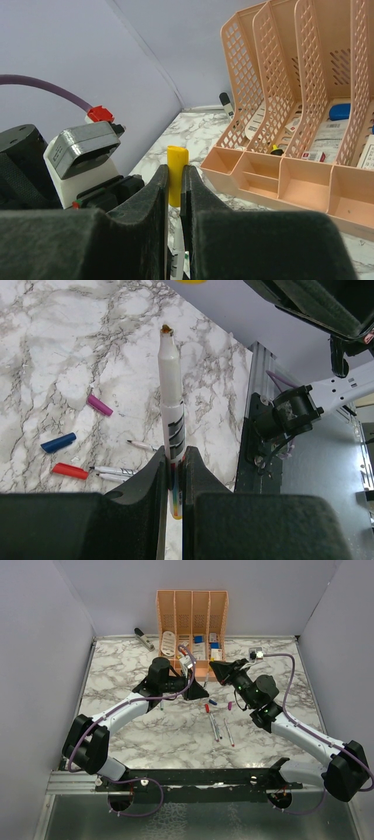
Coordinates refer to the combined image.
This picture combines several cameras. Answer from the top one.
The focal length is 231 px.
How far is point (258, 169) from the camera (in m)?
0.48
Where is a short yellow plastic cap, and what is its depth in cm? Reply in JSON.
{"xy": [176, 173], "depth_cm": 13.9}
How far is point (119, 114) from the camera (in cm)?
77.6
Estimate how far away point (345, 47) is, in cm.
45.5
